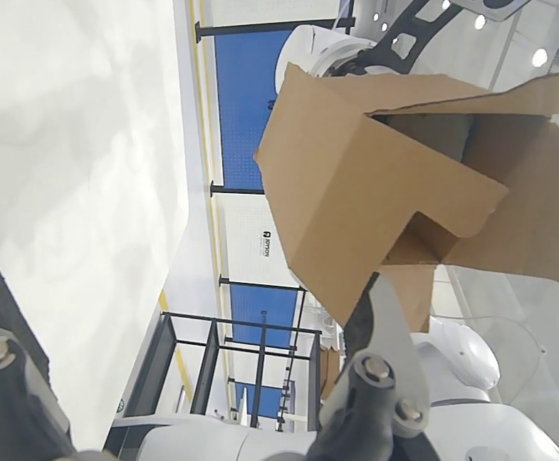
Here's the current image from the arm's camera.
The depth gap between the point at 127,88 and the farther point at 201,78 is 2.63 m.
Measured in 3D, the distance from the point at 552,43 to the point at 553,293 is 2.85 m.
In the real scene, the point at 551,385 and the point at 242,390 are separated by 3.68 m, point to point.
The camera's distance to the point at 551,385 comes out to 4.23 m.
